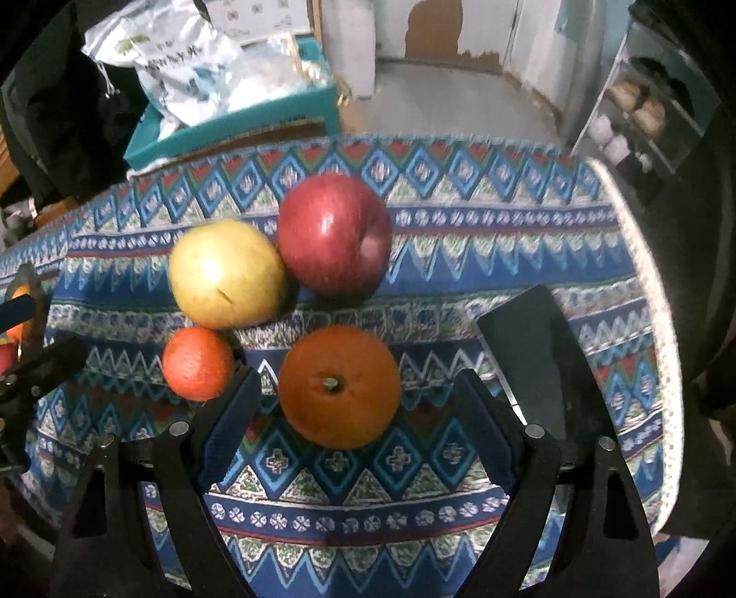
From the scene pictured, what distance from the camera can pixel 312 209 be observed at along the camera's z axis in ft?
0.451

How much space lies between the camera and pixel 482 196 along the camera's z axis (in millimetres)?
206

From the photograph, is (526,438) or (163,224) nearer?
(526,438)

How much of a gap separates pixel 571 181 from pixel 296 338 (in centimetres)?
28.4

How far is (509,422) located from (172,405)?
0.652 ft

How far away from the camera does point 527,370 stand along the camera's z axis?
0.154 meters

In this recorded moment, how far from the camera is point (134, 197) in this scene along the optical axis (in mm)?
210

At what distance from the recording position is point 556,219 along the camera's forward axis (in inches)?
7.80

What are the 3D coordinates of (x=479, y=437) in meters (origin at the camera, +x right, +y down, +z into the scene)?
(0.042, 0.048, 0.082)

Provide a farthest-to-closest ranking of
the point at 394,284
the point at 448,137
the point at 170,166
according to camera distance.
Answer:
the point at 170,166, the point at 448,137, the point at 394,284

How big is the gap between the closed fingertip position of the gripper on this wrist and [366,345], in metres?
0.015

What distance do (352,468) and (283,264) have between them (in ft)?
0.417

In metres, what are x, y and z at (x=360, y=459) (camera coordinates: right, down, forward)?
(0.003, 0.095, 0.148)

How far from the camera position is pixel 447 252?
198 mm

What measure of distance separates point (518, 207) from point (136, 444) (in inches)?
11.04

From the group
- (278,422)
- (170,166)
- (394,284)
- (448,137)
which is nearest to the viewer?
(278,422)

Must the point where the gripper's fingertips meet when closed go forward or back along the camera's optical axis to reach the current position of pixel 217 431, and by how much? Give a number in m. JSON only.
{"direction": "back", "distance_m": 0.057}

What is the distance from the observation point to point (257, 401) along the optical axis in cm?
10.7

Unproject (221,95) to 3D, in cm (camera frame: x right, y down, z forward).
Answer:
(-21.0, -31.7, 32.6)

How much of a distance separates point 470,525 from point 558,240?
0.226 m

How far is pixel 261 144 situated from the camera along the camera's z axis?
0.365m

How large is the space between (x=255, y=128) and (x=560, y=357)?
1.449 ft

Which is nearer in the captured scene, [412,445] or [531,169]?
[412,445]

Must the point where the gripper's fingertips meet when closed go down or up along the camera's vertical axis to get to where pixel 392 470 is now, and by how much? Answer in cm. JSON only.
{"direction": "down", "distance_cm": 6.5}

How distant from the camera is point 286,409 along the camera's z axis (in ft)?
0.415

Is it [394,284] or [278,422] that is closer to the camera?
[278,422]

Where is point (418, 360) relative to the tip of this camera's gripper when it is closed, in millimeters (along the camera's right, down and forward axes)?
(38, 3, 43)
